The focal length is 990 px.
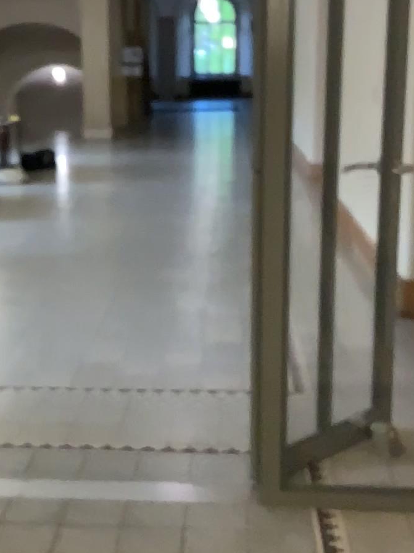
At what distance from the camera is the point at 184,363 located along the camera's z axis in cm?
482

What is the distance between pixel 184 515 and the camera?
3281 mm

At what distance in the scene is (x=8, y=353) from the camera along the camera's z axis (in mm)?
4897

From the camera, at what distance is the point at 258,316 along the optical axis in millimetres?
3314

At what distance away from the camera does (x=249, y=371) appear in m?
3.40

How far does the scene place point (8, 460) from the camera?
370cm

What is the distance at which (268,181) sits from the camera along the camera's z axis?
321cm

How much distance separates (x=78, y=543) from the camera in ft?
10.1
